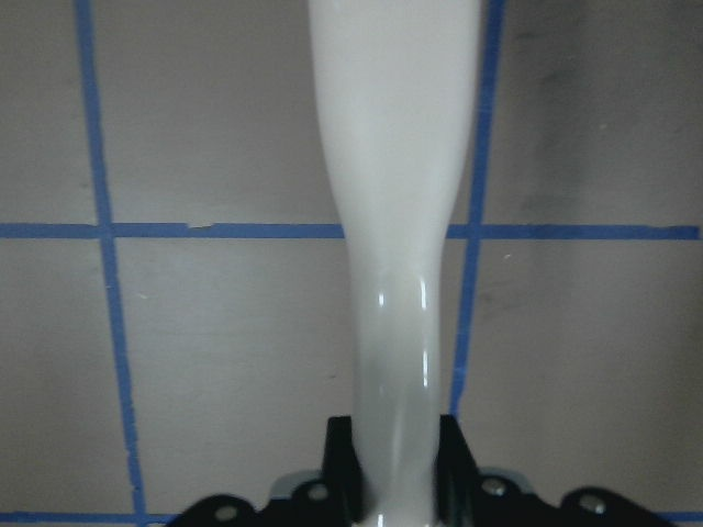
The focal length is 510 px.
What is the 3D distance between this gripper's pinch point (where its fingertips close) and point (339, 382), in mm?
219

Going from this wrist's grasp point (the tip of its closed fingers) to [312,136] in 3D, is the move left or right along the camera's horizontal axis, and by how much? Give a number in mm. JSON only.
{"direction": "left", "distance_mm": 40}

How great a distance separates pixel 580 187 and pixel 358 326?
257 millimetres

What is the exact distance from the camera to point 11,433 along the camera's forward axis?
0.383m

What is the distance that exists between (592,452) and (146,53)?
1.396 ft

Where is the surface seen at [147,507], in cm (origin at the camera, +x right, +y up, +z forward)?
(-16.9, -19.9, 40.6)

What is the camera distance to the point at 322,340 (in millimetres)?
364

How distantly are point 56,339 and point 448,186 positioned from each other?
0.340 m

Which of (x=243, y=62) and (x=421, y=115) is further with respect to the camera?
(x=243, y=62)

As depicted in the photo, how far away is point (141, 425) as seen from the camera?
1.257 ft

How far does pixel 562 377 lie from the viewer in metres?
0.376

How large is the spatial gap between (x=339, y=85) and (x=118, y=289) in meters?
0.286

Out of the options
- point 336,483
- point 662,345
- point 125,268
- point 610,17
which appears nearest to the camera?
point 336,483

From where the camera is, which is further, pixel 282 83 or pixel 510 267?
pixel 510 267

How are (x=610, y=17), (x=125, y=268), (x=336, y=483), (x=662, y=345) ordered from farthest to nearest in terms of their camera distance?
(x=662, y=345) > (x=125, y=268) > (x=610, y=17) > (x=336, y=483)

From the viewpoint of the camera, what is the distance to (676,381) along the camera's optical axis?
1.243 ft

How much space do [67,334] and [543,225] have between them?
1.112ft

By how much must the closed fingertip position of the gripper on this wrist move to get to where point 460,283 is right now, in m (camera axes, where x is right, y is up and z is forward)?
(0.060, 0.044, 0.193)

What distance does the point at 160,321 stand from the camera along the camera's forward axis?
35.7 centimetres

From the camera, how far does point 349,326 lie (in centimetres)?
36.1

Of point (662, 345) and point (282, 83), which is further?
point (662, 345)

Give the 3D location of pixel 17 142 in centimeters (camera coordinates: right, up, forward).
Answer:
(-21.5, 7.4, 31.8)

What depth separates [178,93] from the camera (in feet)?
1.021

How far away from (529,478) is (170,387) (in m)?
0.288

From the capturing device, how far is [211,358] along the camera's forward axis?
1.203ft

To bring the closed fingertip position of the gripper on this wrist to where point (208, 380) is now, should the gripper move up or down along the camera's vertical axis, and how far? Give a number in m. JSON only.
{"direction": "down", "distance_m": 0.028}

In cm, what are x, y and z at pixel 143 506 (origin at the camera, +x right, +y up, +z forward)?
(-17.2, -19.8, 40.6)
